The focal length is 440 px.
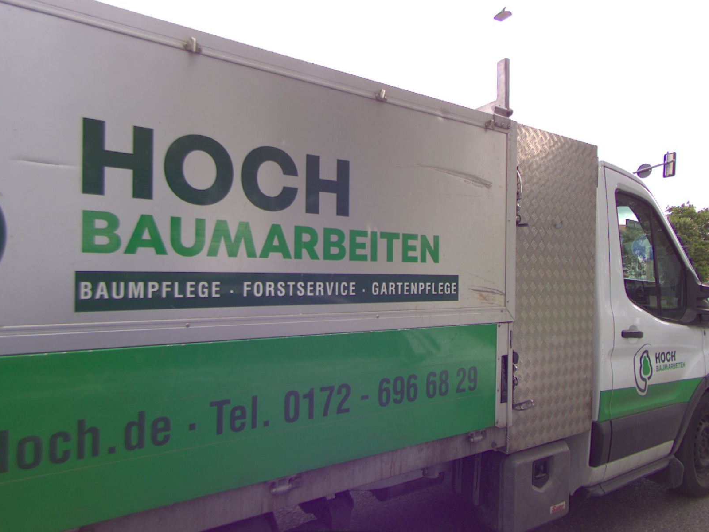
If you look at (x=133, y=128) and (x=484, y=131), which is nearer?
(x=133, y=128)

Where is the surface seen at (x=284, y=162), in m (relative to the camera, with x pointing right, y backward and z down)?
(-0.20, -1.25, -0.29)

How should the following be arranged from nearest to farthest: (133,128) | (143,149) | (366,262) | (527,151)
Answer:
(143,149)
(133,128)
(366,262)
(527,151)

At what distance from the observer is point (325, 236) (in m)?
1.43

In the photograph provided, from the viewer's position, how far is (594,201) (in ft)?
8.11

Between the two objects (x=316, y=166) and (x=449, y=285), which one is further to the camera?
(x=449, y=285)

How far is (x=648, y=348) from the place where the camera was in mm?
2748

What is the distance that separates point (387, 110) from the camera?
5.22 ft

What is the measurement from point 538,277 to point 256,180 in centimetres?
146

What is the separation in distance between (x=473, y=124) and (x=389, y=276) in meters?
0.74

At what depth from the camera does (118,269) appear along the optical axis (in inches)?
41.1

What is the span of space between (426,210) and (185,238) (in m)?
0.92

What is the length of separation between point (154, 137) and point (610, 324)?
2.54 metres

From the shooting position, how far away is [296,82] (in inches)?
50.3

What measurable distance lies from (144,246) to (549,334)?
1.90m

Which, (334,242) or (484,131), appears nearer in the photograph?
(334,242)

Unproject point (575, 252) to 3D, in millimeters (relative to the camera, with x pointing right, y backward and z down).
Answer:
(1195, -2383, -67)

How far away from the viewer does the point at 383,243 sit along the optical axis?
1.59m

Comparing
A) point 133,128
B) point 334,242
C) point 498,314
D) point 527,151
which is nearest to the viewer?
point 133,128

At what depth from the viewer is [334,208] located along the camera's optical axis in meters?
1.51

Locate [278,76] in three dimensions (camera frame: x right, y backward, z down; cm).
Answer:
(-22, -125, -52)

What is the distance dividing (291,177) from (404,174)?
0.49 metres

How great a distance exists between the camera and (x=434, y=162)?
1.73 metres
